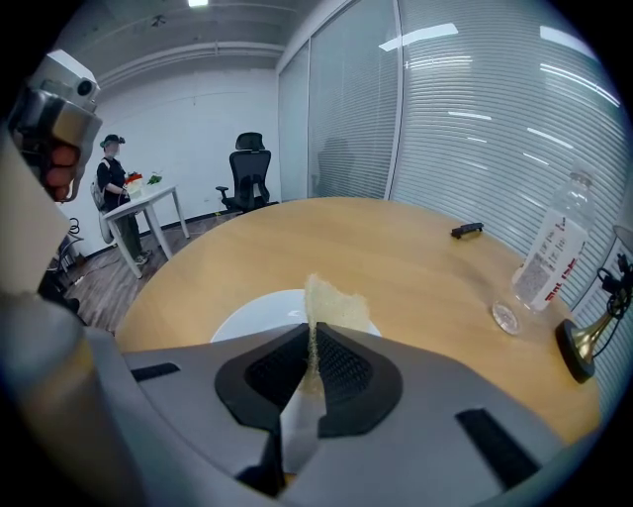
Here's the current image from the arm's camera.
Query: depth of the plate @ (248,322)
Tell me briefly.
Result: 13.6 cm.
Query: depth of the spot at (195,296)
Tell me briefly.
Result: 16.1 cm.
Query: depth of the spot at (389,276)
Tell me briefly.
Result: 20.4 cm.
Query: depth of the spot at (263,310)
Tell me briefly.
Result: 14.7 cm.
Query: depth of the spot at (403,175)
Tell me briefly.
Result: 71.1 cm.
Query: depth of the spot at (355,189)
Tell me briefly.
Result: 107.1 cm.
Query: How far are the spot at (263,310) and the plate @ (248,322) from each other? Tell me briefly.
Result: It comes to 2.0 cm.
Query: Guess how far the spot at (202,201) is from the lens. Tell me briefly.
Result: It's 210.6 cm away.
